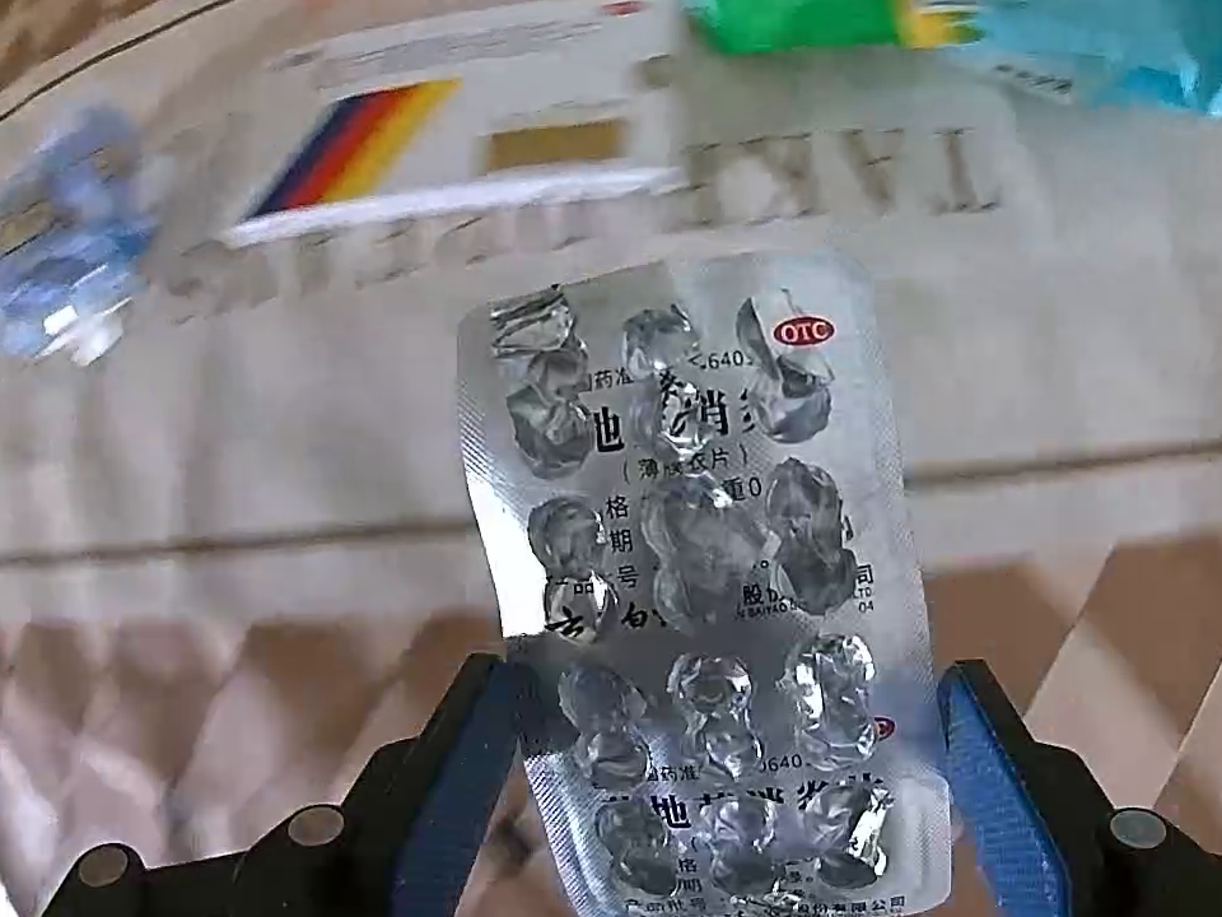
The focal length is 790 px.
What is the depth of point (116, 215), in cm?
21.5
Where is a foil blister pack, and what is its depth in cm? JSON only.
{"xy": [677, 438], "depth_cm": 11.5}
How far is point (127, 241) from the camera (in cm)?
21.6
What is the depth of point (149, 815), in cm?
19.1
